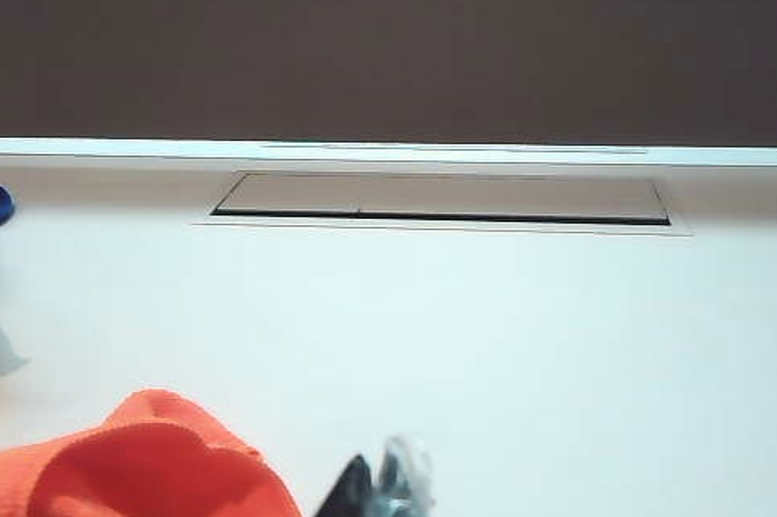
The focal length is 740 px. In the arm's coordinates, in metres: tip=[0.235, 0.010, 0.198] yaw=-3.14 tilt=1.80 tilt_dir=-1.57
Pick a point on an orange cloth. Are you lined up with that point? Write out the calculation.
Orange cloth: at (115, 485)
Where the gripper would land if it went straight down: below the image
Offset right in the image ≈ -0.115 m
Offset up in the image ≈ 0.137 m
Image right, in the arm's axes = (cos(yaw), sin(yaw)) = (cos(-3.14), sin(-3.14)) = (-1.000, -0.002)
Image up, in the arm's axes = (-sin(yaw), cos(yaw)) = (0.002, -1.000)
Move = offset right * image right + offset up * image up = -0.115 * (-1.000, -0.002) + 0.137 * (0.002, -1.000) = (0.115, -0.137) m
Goal = tip + move = (0.235, 0.010) + (0.115, -0.137) = (0.350, -0.127) m
Distance to move = sqrt(0.115^2 + (-0.137)^2) = 0.179 m
Lined up (within 0.02 m)? 0.179 >= 0.02, so no
